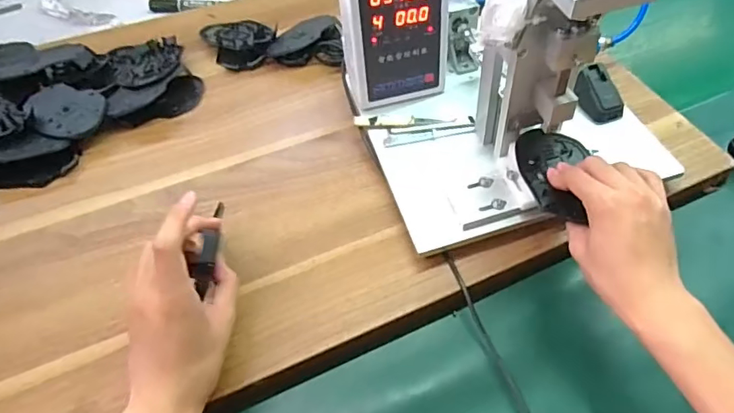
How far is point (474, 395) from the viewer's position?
1.512ft

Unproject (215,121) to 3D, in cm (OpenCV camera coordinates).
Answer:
(-18.4, -10.7, 65.8)

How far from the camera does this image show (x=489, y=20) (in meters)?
0.401

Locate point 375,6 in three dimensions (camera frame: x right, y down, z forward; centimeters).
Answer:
(1.0, -20.2, 51.1)

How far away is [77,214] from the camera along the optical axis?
1.917 feet

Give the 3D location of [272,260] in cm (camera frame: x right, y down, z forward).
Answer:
(-9.0, 5.1, 52.9)

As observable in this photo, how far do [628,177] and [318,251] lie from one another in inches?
11.75

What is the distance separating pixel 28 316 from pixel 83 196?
0.463 ft

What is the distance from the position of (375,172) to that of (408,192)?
0.067 meters

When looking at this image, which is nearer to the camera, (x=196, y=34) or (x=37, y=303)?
(x=37, y=303)

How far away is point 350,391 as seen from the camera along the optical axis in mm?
476

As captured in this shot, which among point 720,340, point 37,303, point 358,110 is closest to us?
point 720,340

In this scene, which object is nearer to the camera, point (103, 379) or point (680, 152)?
point (103, 379)

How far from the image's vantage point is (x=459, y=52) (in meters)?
0.647

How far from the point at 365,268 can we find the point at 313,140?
189 millimetres

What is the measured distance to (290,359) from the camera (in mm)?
476

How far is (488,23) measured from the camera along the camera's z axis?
40.2 centimetres

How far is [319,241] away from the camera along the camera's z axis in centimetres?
54.4

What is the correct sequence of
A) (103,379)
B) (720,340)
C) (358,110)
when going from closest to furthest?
(720,340)
(103,379)
(358,110)

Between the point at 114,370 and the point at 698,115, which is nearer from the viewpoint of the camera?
the point at 114,370

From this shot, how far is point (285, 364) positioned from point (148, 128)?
348mm

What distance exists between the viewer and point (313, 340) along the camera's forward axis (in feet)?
1.592

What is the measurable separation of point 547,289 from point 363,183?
22.8 centimetres
